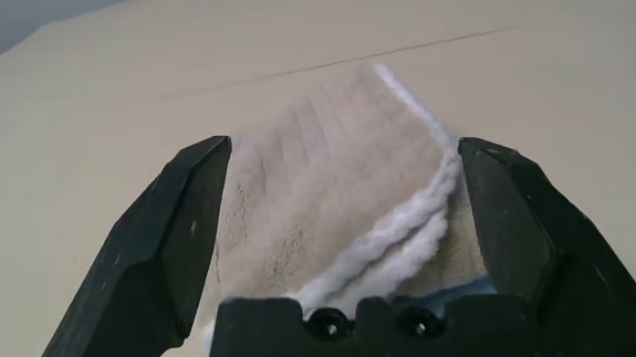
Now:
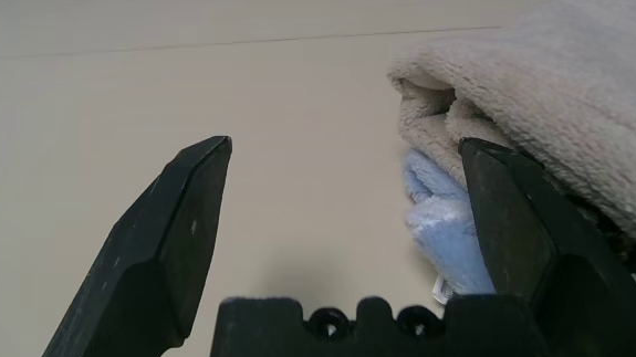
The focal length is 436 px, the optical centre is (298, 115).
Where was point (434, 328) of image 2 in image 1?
on the gripper
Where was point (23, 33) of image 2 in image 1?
[65, 94]
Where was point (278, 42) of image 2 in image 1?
[236, 89]
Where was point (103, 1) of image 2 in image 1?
[121, 53]
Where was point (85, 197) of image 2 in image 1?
[99, 226]
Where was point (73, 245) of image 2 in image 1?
[91, 256]
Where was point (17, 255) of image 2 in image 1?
[64, 264]
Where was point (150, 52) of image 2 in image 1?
[149, 106]
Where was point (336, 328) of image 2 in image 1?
on the gripper
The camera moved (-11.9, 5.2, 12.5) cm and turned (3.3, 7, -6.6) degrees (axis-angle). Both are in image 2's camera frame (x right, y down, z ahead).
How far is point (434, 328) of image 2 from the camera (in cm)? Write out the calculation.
Same point in image 1: it moves with the camera, so can't triangulate
Depth by eye ≈ 6.2 cm
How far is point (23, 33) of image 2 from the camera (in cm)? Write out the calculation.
Same point in image 1: (65, 94)
Lens distortion: small
With the camera's turn undone = (65, 94) rotated by (-3.3, -7, 6.6) degrees = (-5, 87)
Shift in y = 87 - 33 = 54 px
Pixels from centre = 87 - 115 = -28 px
Depth = (focal length × move down - pixels from centre × move ahead) / shift = (436 × 5.2 - (-28) × 12.5) / 54 = (2267.2 - (-350)) / 54 = 2617.2 / 54 = 48.5 cm
